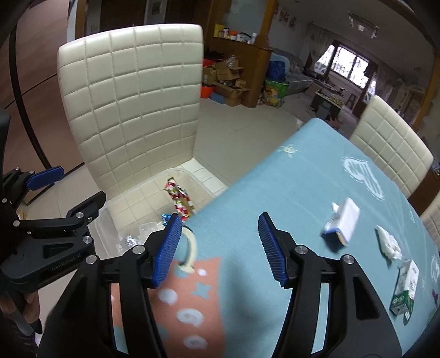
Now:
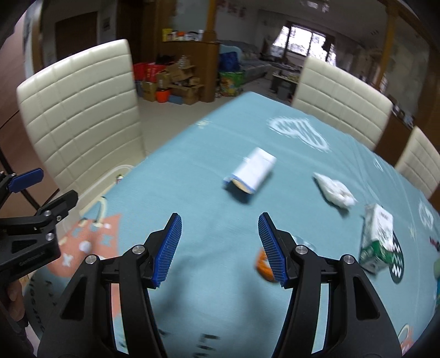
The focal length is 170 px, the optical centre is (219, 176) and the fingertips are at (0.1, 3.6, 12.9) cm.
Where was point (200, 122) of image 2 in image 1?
[286, 148]
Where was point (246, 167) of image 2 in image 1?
[344, 220]
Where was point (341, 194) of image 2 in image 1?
[393, 249]
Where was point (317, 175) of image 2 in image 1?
[379, 227]
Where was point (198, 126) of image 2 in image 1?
[285, 153]
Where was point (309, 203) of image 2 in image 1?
[373, 254]
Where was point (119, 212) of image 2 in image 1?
[216, 255]
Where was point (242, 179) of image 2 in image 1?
[343, 232]
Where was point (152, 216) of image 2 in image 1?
[264, 266]
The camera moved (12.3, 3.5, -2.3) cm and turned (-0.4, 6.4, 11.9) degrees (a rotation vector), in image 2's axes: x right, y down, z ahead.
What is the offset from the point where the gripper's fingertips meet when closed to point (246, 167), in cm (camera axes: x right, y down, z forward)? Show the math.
Same point in image 1: (344, 220)
Lens distortion: too large to triangulate
Depth by eye: about 22.1 cm
Right of the camera = (x - centre x) * depth / focal length = (246 - 219) * 22.1 / 170 = 3.5 cm
Down from the camera = (y - centre y) * depth / focal length = (167 - 176) * 22.1 / 170 = -1.2 cm
Offset = (right, down, depth) - fingertips = (3.5, -1.2, 22.1) - (0.1, 3.6, 12.9) = (3.4, -4.8, 9.2) cm
Is that point where the fingertips would close? no
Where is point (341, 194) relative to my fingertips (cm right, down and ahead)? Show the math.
Same point in image 1: (393, 249)
Lens distortion: too large to triangulate
Depth by eye: about 21.4 cm
Right of the camera: about 19.0 cm
Down from the camera: about 2.8 cm
Offset = (right, down, depth) - fingertips = (19.0, 2.8, 21.4) - (0.1, 3.6, 12.9) = (18.9, -0.8, 8.5) cm
Is that point where the fingertips would close? no
